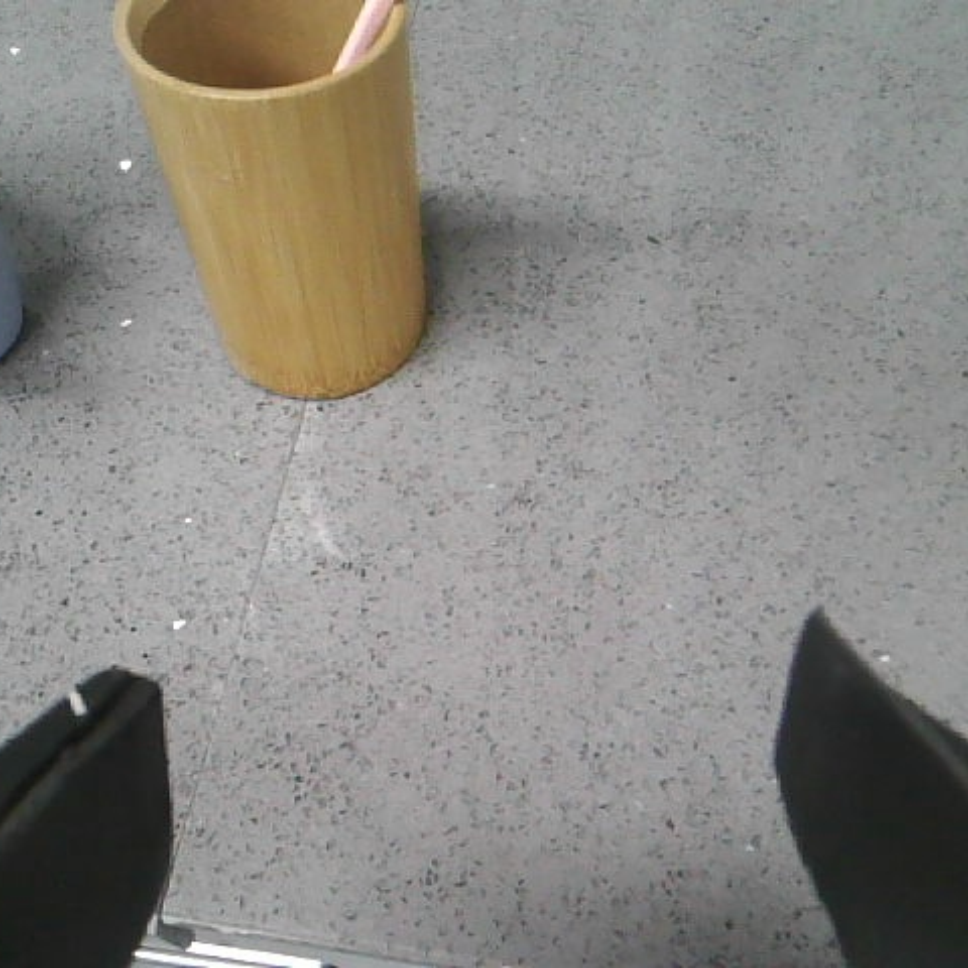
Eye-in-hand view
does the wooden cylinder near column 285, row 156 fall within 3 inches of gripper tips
No.
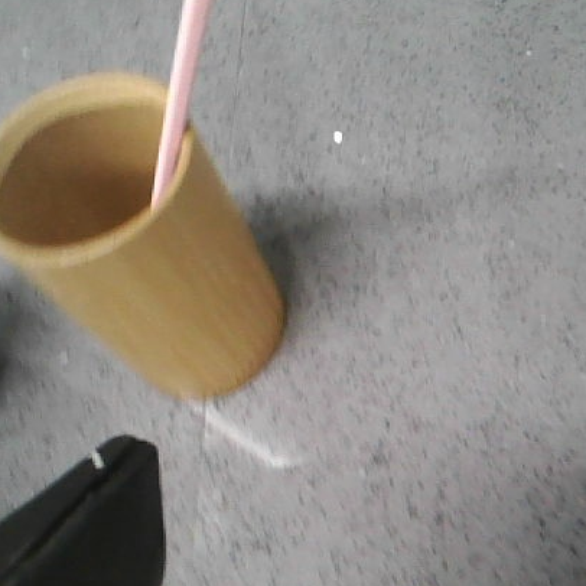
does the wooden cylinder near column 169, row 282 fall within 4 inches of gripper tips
No.
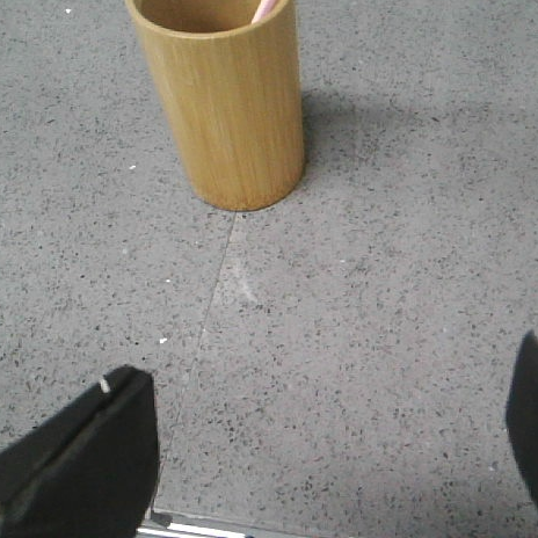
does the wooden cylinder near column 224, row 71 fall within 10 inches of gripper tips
Yes.
